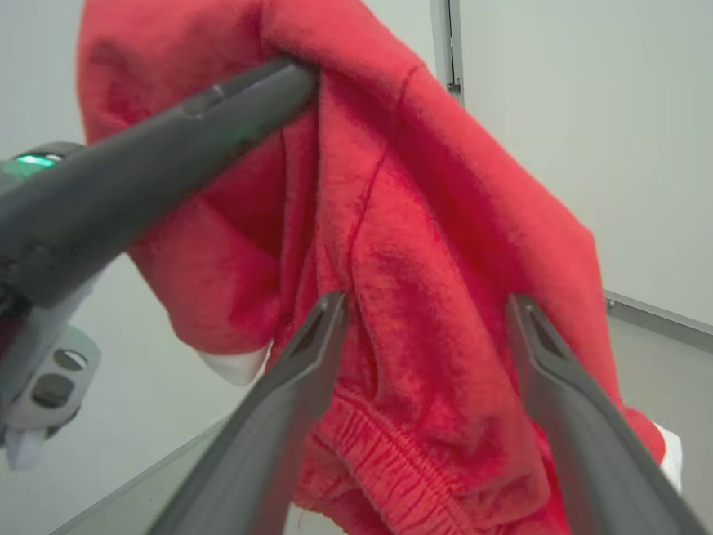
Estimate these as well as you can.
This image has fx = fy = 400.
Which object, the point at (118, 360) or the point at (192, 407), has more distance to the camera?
The point at (192, 407)
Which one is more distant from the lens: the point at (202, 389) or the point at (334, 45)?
The point at (202, 389)
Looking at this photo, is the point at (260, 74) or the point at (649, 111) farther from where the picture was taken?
The point at (649, 111)
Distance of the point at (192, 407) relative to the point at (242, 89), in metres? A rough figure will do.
0.73 metres
